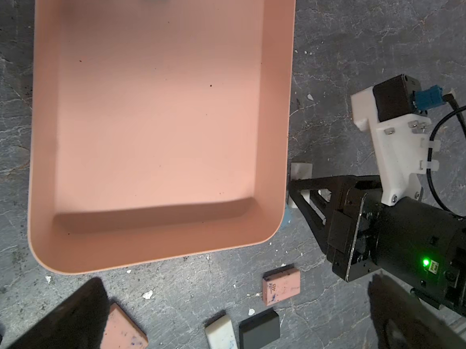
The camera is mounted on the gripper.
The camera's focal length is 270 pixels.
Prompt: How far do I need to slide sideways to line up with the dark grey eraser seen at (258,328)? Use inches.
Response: 0.7 in to the right

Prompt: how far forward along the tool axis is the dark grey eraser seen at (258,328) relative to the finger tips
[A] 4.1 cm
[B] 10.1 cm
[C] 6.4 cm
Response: B

